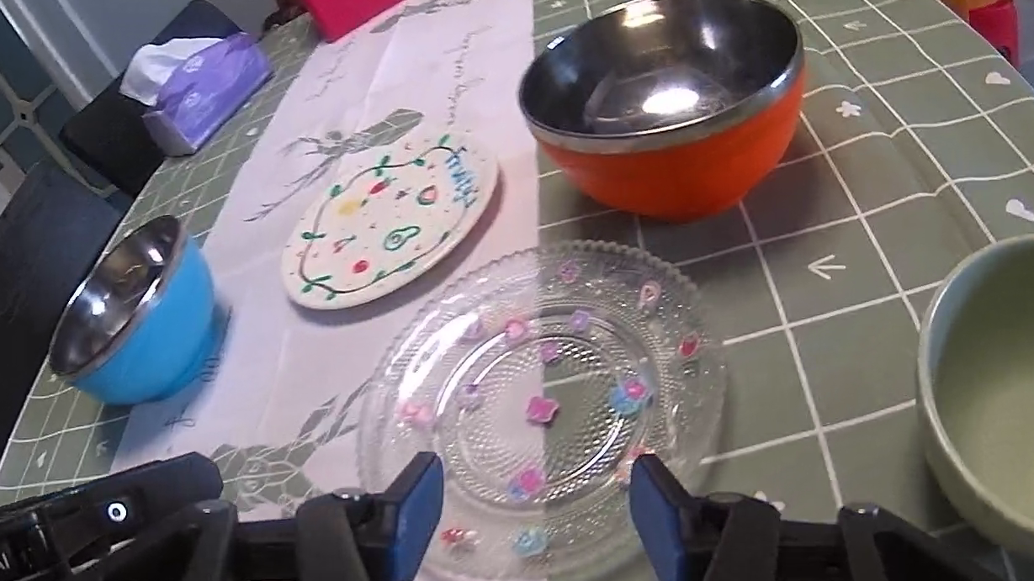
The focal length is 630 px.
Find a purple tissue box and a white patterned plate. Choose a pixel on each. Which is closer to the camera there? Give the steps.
Purple tissue box: at (198, 98), depth ≈ 63.3 cm
White patterned plate: at (380, 227), depth ≈ 36.6 cm
Compare the depths: 36.6 < 63.3
Answer: white patterned plate
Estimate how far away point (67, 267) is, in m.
0.57
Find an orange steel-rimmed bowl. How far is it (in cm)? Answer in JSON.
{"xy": [665, 106], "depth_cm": 28.2}
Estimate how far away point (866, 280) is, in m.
0.23
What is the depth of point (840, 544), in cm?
7.7
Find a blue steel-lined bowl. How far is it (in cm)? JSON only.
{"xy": [133, 337], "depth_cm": 29.1}
